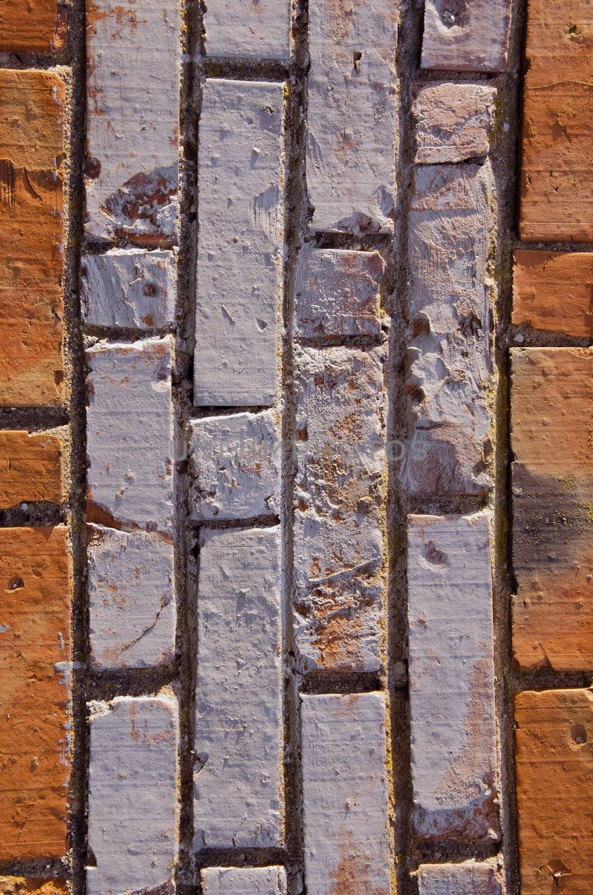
What is the real-world size of the weathered brick at (x=450, y=330) at its longest? [centimeters] Digits only.
22.5
How far away from the viewer does the weathered brick at (x=450, y=330) sit? [centimeters] Digits only.
56.1
